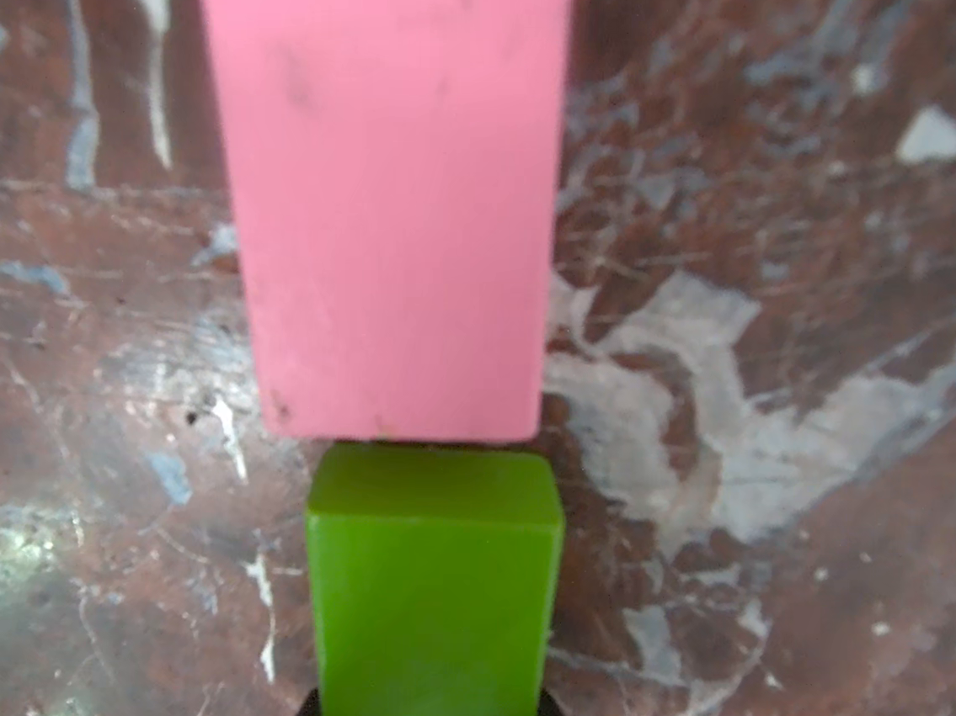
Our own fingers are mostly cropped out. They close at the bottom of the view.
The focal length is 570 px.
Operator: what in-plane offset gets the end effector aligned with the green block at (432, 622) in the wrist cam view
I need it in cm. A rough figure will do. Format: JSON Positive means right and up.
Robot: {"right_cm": 0, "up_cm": 3}
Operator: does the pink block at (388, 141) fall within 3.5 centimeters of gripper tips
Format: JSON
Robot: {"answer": false}
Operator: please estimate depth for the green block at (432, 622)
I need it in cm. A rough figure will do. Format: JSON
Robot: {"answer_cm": 7}
